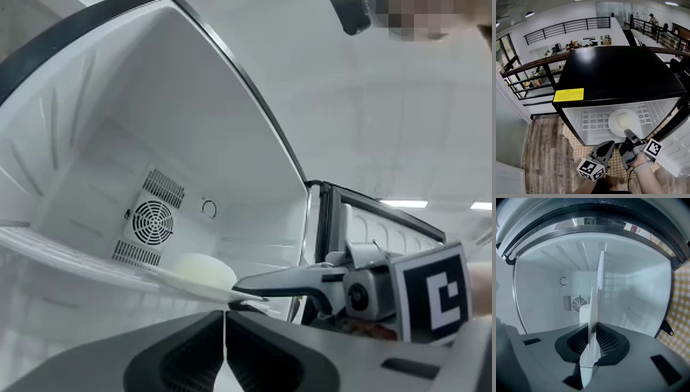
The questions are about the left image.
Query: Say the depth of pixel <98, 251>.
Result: Depth: 20.3 cm.
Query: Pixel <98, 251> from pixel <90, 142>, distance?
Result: It comes to 17.7 cm.
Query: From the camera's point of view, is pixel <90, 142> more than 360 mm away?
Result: no
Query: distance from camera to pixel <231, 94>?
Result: Around 21.1 cm.
